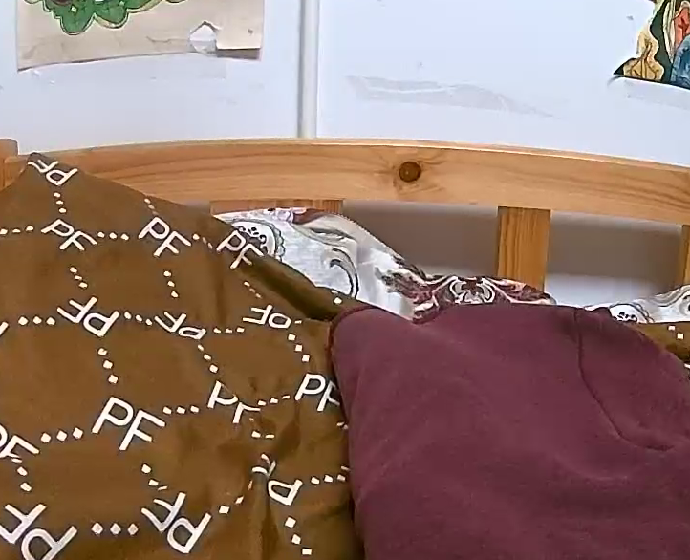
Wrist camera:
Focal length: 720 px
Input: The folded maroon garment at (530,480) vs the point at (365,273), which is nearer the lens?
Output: The nearer one is the folded maroon garment at (530,480).
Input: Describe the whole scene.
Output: A brown fabric with white PF lettering and dotted lines lies on a bed beside a plain maroon cloth item. Behind them are a white patterned fabric and a wooden bed rail with slats. Parts of two colorful pictures are visible on the pale wall above.
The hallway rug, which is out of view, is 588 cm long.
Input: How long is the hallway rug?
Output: The hallway rug is 588 cm long.
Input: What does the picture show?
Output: It shows a bed with a wooden rail, a brown PF-patterned fabric, a maroon cloth item and a white patterned fabric against a pale wall.
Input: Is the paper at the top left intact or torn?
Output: Torn, with a hole
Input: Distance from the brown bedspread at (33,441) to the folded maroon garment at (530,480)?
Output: Looks like 0.231 m.
